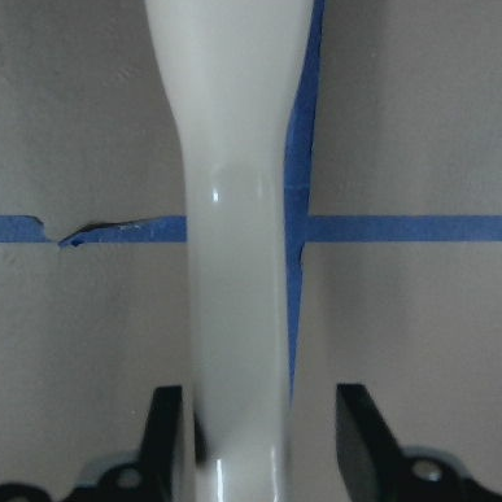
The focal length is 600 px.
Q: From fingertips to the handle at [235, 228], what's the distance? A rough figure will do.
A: 6 centimetres
